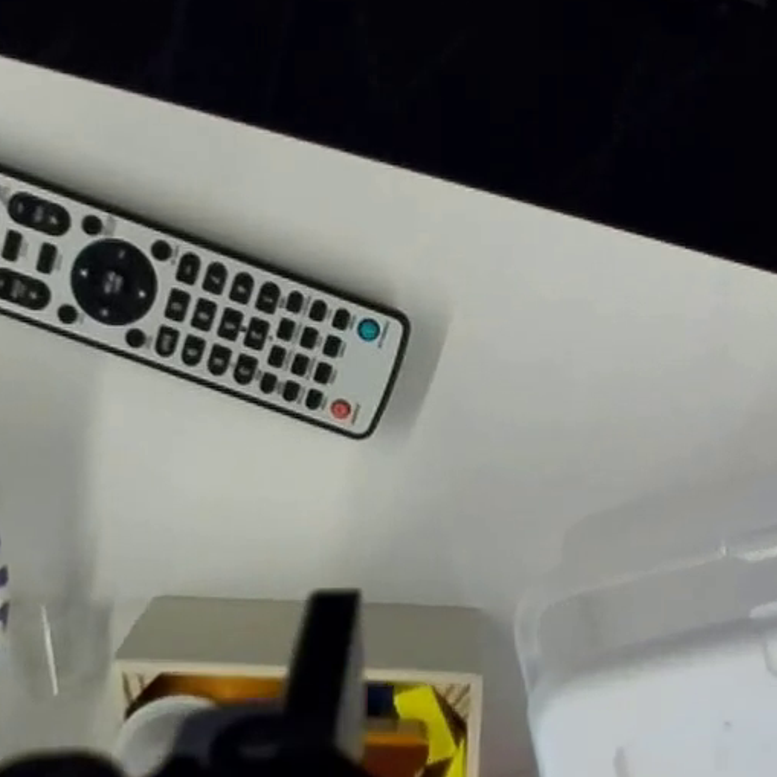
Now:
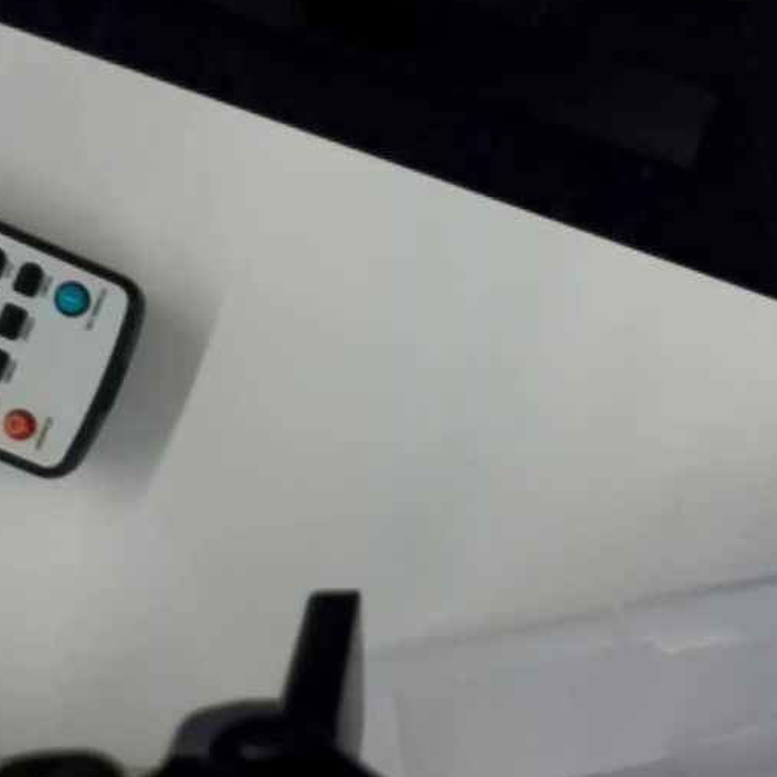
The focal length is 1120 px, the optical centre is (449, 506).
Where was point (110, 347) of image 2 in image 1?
[393, 357]
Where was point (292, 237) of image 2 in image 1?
[496, 267]
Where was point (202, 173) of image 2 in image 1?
[436, 230]
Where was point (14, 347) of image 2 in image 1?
[334, 361]
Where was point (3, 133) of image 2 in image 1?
[307, 214]
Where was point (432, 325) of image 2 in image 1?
[590, 319]
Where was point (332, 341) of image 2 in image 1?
[524, 333]
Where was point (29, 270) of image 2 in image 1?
[341, 313]
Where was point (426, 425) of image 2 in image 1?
[587, 384]
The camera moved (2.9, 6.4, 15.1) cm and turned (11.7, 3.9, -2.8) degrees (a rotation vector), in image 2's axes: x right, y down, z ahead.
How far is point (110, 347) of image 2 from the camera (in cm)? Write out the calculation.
Match in image 1: (393, 357)
Lens distortion: small
With the camera's turn undone = (393, 357) rotated by (-11.7, -3.9, 2.8) degrees = (318, 582)
Shift in y = 582 - 347 = 235 px
Pixels from centre = 582 - 506 = 76 px
Depth = (focal length · move down - pixels from centre · move ahead) / shift = (1120 · 6.4 - 76 · 15.1) / 235 = (7168 - 1147.6) / 235 = 6020.4 / 235 = 25.6 cm
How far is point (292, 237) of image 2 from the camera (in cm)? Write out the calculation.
Match in image 1: (496, 267)
Lens distortion: small
With the camera's turn undone = (496, 267) rotated by (-11.7, -3.9, 2.8) degrees = (425, 500)
Shift in y = 500 - 237 = 263 px
Pixels from centre = 500 - 506 = -6 px
Depth = (focal length · move down - pixels from centre · move ahead) / shift = (1120 · 6.4 - (-6) · 15.1) / 263 = (7168 - (-90.6)) / 263 = 7258.6 / 263 = 27.6 cm
